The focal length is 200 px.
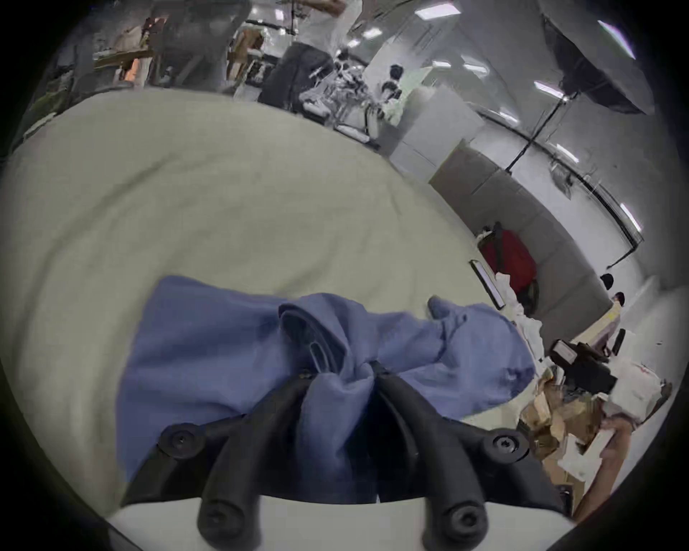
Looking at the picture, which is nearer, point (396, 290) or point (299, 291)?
point (299, 291)

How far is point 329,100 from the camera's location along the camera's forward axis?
2911 mm

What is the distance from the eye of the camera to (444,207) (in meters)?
0.82

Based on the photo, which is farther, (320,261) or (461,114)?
(461,114)

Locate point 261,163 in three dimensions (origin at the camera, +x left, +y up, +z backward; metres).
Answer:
(0.126, 0.171, -0.261)

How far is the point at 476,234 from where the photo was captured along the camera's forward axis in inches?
32.10

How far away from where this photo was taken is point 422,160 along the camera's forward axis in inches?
110.46

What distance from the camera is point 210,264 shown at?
12.7 cm

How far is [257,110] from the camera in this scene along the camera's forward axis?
1.622ft

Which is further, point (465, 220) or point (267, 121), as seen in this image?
point (465, 220)

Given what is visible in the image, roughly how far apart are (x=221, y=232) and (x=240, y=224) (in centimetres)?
2.3

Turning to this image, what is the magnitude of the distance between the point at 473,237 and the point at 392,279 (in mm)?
773

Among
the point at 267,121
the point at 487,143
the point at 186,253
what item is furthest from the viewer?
the point at 487,143

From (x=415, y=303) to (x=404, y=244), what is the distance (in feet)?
0.41

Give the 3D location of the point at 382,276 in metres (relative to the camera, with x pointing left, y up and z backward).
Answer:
(-0.042, -0.001, -0.230)

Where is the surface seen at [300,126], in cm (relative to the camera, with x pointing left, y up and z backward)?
(15.0, 49.8, -55.0)

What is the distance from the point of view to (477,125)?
7.353 feet

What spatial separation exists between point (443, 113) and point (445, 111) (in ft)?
0.13

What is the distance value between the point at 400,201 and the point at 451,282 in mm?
252

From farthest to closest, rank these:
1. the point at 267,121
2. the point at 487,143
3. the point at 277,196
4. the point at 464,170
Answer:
1. the point at 487,143
2. the point at 464,170
3. the point at 267,121
4. the point at 277,196

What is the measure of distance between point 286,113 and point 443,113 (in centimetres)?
289.2

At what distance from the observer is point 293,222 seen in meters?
0.21

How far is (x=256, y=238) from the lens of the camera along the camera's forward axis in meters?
0.16
